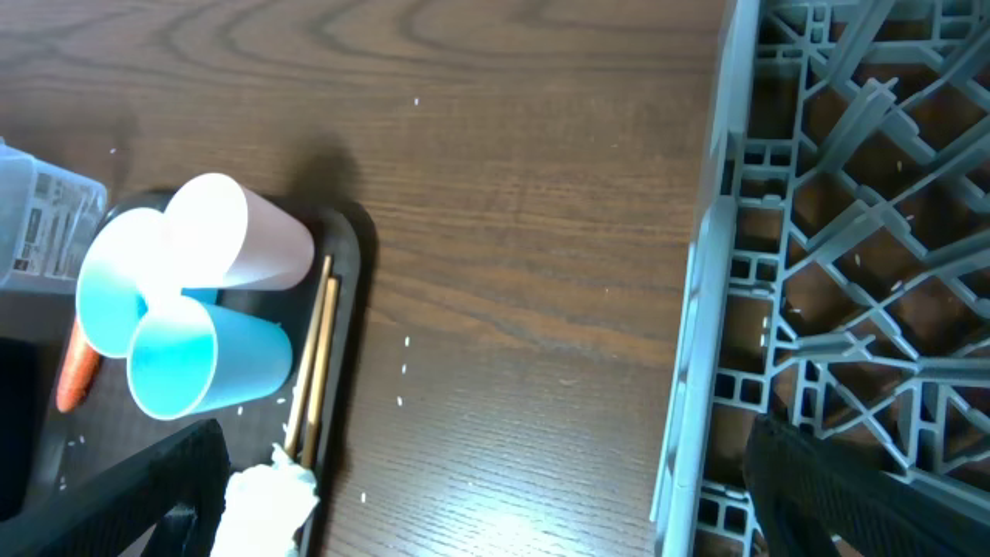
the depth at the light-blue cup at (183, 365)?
35.0 cm

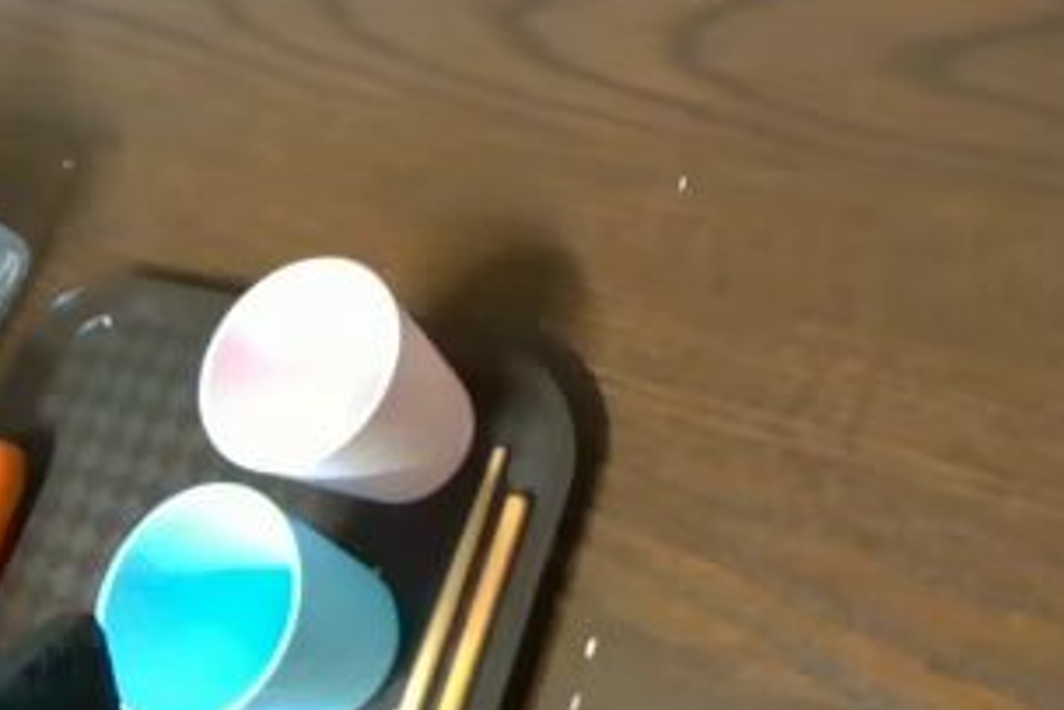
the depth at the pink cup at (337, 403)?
40.5 cm

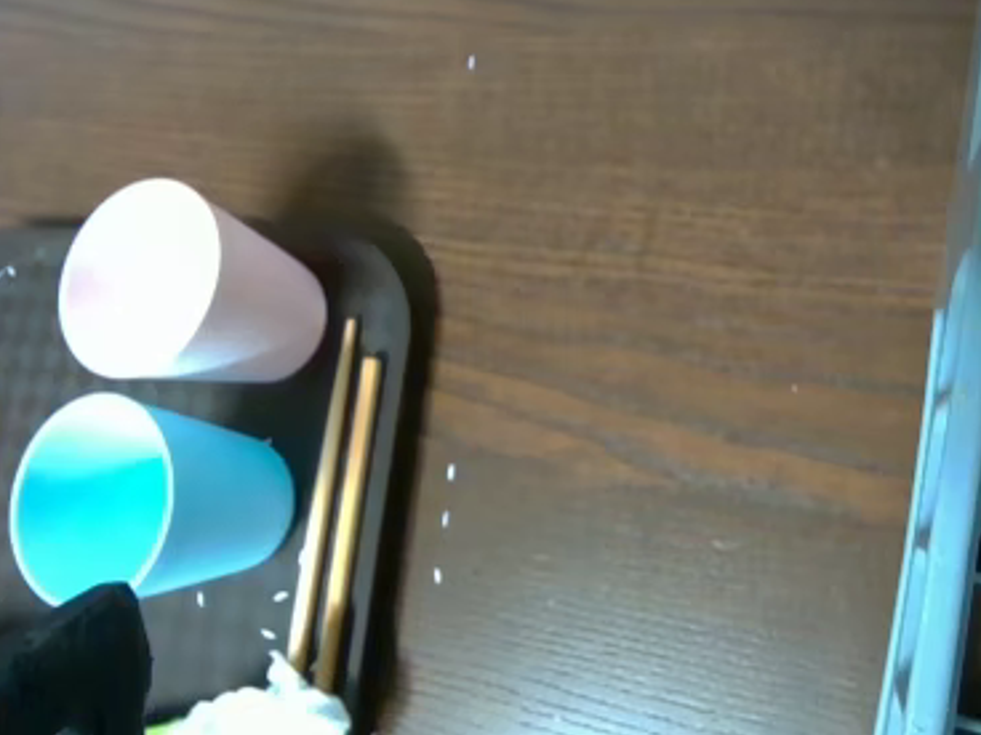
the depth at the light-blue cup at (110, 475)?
34.5 cm

